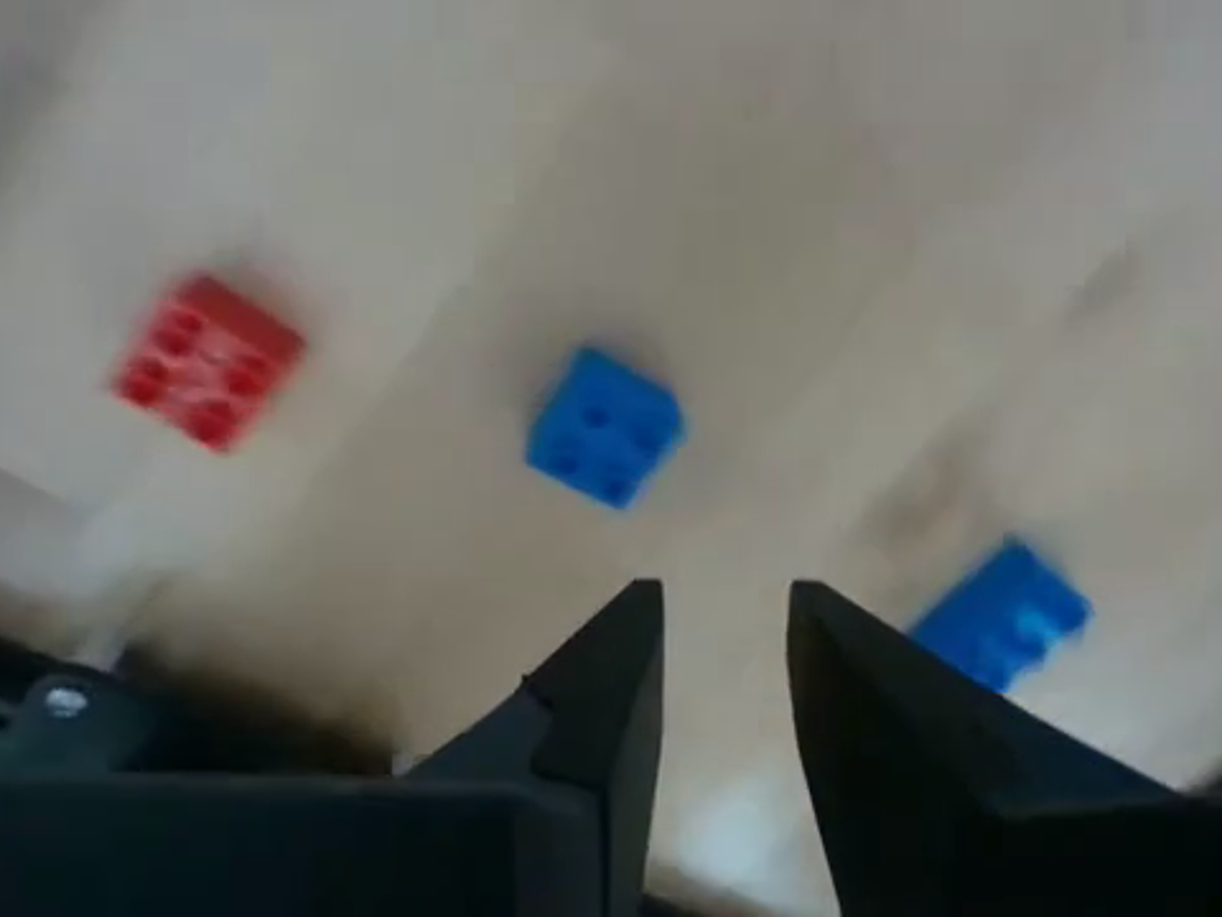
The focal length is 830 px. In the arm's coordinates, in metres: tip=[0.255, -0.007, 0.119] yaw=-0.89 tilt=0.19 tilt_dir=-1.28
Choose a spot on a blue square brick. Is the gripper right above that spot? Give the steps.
Blue square brick: at (602, 426)
Spot straight below the gripper: (601, 350)
Error right in the image ~ -0.002 m
Error up in the image ~ -0.017 m
Image right, in the arm's axes = (cos(yaw), sin(yaw)) = (cos(-0.89), sin(-0.89)) = (0.629, -0.777)
Image up, in the arm's axes = (-sin(yaw), cos(yaw)) = (0.777, 0.629)
Move = error right * image right + error up * image up = -0.002 * (0.629, -0.777) + (-0.017) * (0.777, 0.629) = (-0.014, -0.009) m
Target = tip + move = (0.255, -0.007) + (-0.014, -0.009) = (0.241, -0.016) m
Length of the move = sqrt((-0.014)**2 + (-0.009)**2) = 0.017 m
Lined up (within 0.02 m)? 0.017 < 0.02, so yes
